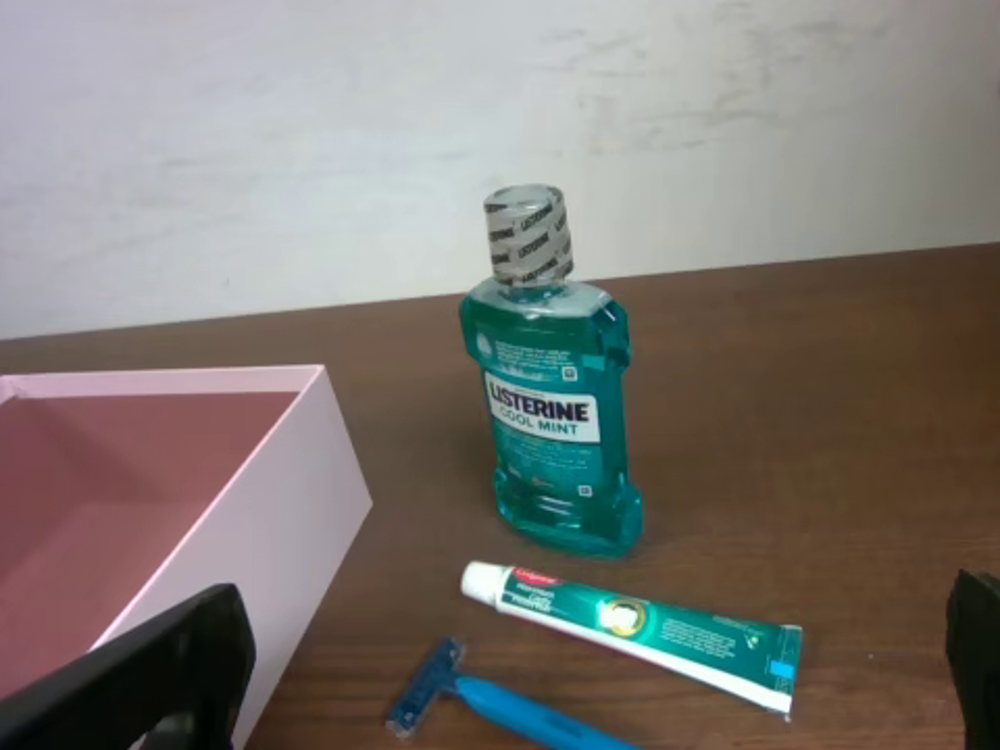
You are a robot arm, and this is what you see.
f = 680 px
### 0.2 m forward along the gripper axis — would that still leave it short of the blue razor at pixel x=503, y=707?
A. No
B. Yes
A

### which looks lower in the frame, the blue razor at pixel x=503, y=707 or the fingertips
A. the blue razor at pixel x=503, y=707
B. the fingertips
A

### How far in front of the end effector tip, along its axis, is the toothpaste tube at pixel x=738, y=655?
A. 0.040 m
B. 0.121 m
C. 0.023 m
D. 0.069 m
B

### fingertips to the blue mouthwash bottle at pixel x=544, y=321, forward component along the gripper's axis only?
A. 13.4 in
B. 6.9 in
B

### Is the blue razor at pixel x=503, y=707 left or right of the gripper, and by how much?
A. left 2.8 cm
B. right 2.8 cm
A

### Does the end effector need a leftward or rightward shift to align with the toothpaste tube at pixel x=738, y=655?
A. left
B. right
B

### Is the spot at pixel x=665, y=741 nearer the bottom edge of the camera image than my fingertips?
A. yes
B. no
A

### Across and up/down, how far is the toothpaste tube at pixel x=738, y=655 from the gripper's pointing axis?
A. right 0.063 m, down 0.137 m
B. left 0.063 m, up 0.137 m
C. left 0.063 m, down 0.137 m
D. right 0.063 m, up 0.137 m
A

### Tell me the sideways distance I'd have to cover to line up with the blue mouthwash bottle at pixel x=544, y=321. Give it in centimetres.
Left 1.2 cm

